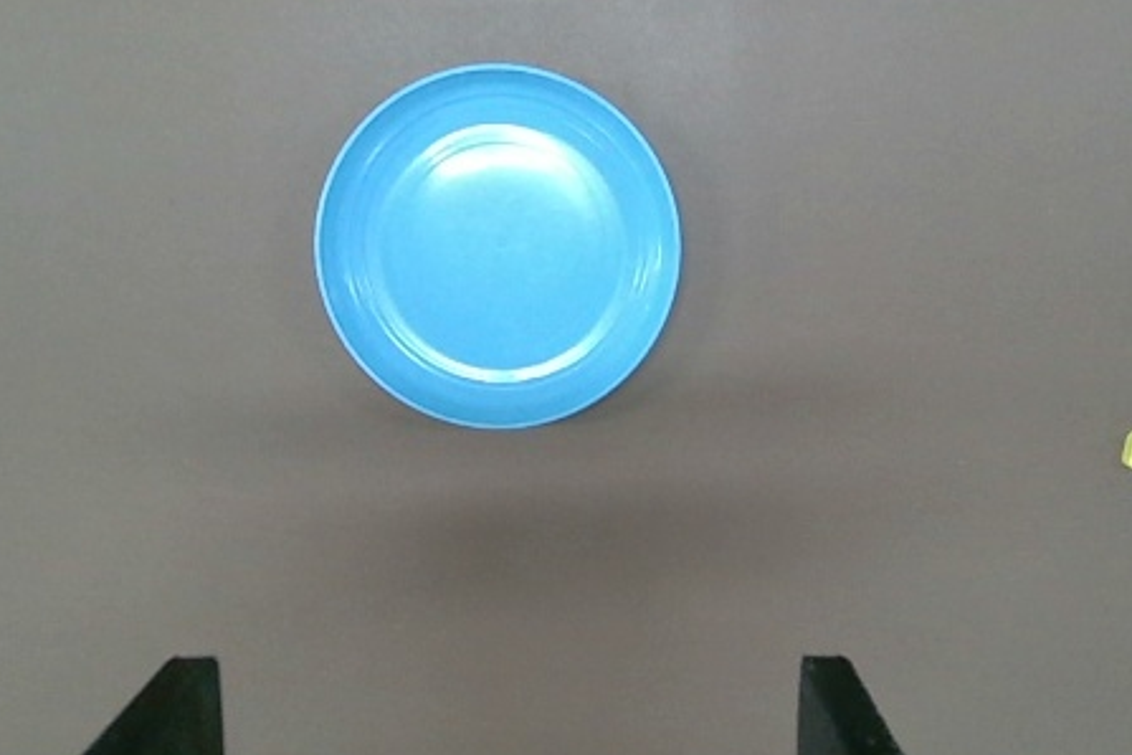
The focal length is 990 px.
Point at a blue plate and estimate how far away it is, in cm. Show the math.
Location: (497, 226)
Opposite edges: (315, 245), (679, 245)
Apparent size = 679 - 315 = 364 px
Physical size ≈ 19.7 cm
Depth = focal length * physical size / apparent size = 990 * 19.7 / 364 = 53.6 cm
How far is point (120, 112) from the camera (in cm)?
54.3
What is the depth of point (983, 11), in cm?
53.8
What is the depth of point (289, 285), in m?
0.56
